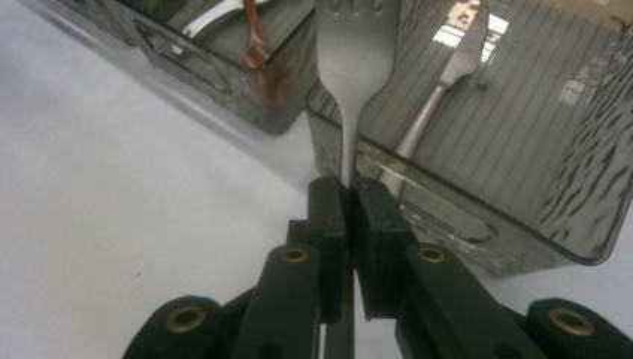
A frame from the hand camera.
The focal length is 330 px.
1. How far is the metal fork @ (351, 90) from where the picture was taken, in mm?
101 millimeters.
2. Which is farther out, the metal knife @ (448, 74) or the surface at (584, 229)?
The metal knife @ (448, 74).
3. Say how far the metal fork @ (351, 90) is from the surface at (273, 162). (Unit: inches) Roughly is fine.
6 inches.
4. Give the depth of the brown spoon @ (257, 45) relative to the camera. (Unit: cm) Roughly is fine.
26 centimeters.
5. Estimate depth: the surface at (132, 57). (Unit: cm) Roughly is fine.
29 centimeters.
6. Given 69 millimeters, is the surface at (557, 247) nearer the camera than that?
Nope.
